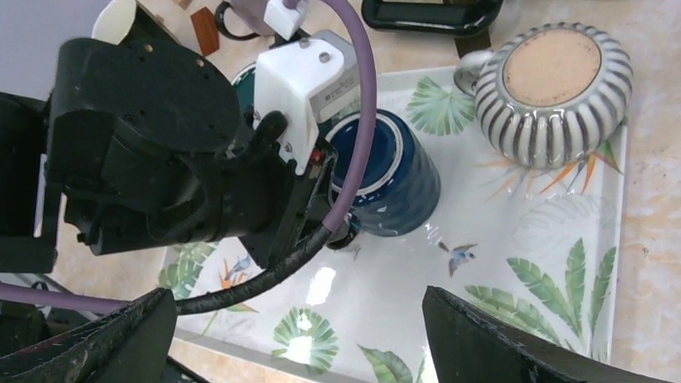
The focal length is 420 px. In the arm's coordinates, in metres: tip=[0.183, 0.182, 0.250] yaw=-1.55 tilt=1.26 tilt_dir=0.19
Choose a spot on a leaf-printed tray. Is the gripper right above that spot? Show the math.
Leaf-printed tray: at (513, 245)
Going straight down, the gripper lands at: (438, 347)
Gap right in the image ≈ 0.069 m
Gap up in the image ≈ 0.076 m
Image right, in the arm's axes = (cos(yaw), sin(yaw)) = (cos(-1.55), sin(-1.55)) = (0.021, -1.000)
Image up, in the arm's axes = (-sin(yaw), cos(yaw)) = (1.000, 0.021)
Move = gap right × image right + gap up × image up = 0.069 × (0.021, -1.000) + 0.076 × (1.000, 0.021) = (0.077, -0.067) m
Target = tip + move = (0.183, 0.182) + (0.077, -0.067) = (0.260, 0.115) m
Length of the move = √(0.077² + (-0.067)²) = 0.102 m
Lined up (within 0.02 m)? 0.102 ≥ 0.02, so no
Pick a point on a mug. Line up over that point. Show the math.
Mug: at (547, 85)
Going straight down, the gripper lands at: (438, 347)
Gap right in the image ≈ 0.107 m
Gap up in the image ≈ 0.160 m
Image right, in the arm's axes = (cos(yaw), sin(yaw)) = (cos(-1.55), sin(-1.55)) = (0.021, -1.000)
Image up, in the arm's axes = (-sin(yaw), cos(yaw)) = (1.000, 0.021)
Move = gap right × image right + gap up × image up = 0.107 × (0.021, -1.000) + 0.160 × (1.000, 0.021) = (0.162, -0.104) m
Target = tip + move = (0.183, 0.182) + (0.162, -0.104) = (0.345, 0.078) m
Length of the move = √(0.162² + (-0.104)²) = 0.193 m
Lined up to begin with (within 0.02 m)? 0.193 ≥ 0.02, so no
